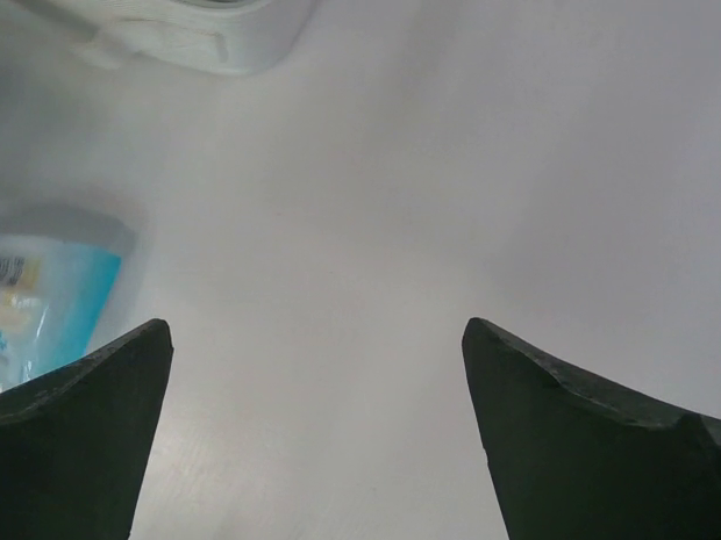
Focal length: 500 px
Q: Which one is more distant from the lens: pixel (325, 462) or pixel (484, 396)? Return JSON.
A: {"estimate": "pixel (325, 462)"}
Q: Find the distance between pixel (387, 129) and pixel (325, 462). In cm, please. Return JSON.
A: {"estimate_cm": 21.3}
Q: Depth to pixel (264, 475), please. In cm, please. Return JSON.
A: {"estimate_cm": 30.5}
Q: For this image, determine the depth of pixel (614, 145). In cm, please. Return JSON.
A: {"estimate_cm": 34.4}
Q: Determine the distance from pixel (484, 396) to pixel (614, 145). In cm, please. Return JSON.
A: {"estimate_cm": 27.7}
Q: What distance separates pixel (292, 409) from the camera in cm? Return JSON.
A: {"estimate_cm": 30.8}
